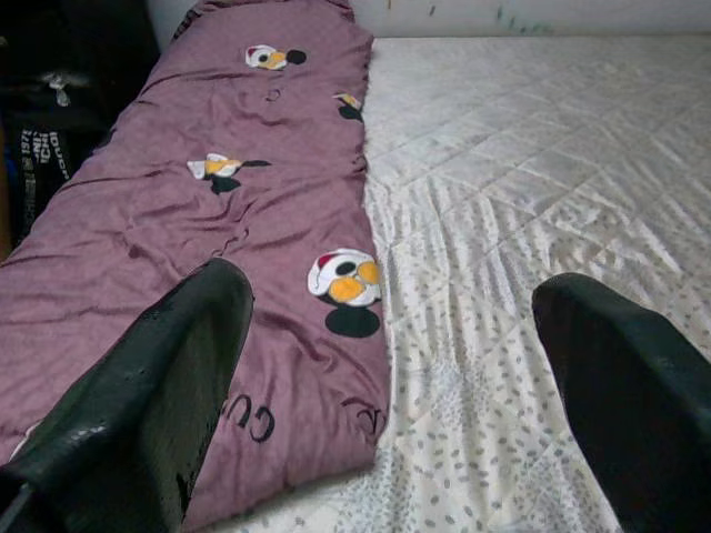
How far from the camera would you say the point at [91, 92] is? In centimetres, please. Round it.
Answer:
106 cm
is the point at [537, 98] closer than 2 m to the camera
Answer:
yep
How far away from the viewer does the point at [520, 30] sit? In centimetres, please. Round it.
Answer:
127 cm
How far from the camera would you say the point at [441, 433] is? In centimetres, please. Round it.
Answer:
41 cm
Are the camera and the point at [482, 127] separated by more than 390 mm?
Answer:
yep
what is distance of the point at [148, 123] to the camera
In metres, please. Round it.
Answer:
0.84 m
